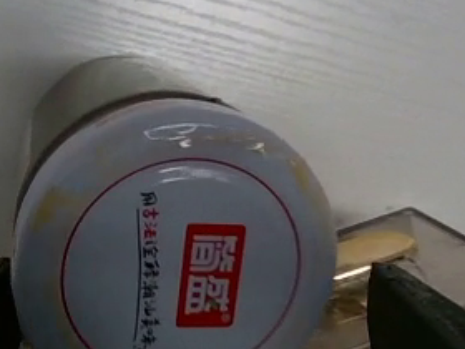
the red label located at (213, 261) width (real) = 1.1 centimeters
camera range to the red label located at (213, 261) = 12.0 centimeters
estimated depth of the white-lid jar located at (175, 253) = 11.7 centimeters
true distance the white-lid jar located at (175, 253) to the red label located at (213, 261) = 0.7 centimeters
